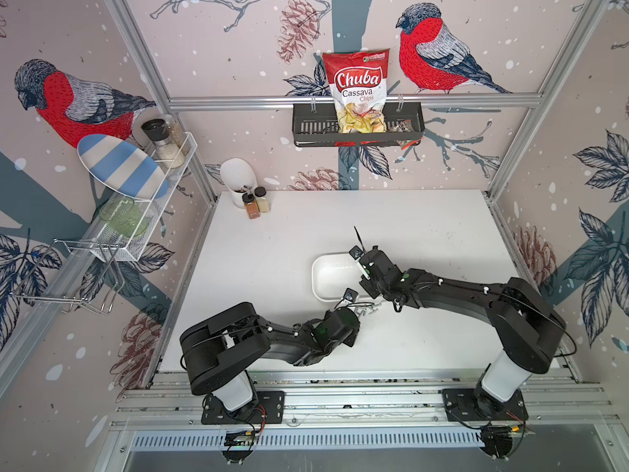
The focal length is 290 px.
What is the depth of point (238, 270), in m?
1.015
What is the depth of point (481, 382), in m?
0.650
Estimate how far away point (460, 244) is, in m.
1.080
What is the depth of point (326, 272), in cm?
99.5
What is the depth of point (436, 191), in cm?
125.2
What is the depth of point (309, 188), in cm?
126.3
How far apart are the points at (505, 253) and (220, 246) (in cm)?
103.7
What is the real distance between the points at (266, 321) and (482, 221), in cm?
93.9
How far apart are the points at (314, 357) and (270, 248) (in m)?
0.522
